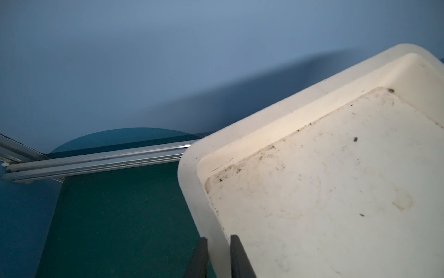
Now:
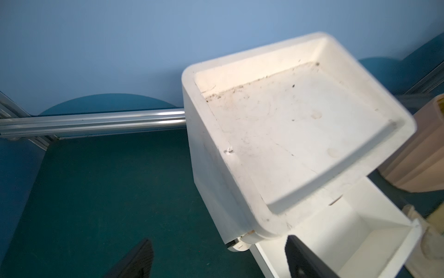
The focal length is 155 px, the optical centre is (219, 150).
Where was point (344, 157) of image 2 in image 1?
out of view
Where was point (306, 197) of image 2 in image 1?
out of view
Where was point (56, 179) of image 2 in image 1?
[71, 219]
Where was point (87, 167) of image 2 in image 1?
[100, 205]
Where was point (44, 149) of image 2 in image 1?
[61, 181]
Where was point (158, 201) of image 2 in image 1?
[172, 248]
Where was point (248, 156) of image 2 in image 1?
out of view
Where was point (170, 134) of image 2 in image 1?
hidden
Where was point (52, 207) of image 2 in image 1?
[67, 252]
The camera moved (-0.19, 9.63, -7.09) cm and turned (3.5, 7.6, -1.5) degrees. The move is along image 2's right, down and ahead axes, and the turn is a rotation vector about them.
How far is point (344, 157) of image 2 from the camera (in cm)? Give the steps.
Match in image 1: out of view, so can't triangulate
Estimated depth ≈ 18.5 cm
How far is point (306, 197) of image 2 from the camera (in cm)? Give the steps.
Match in image 1: out of view, so can't triangulate
Estimated depth ≈ 14.9 cm
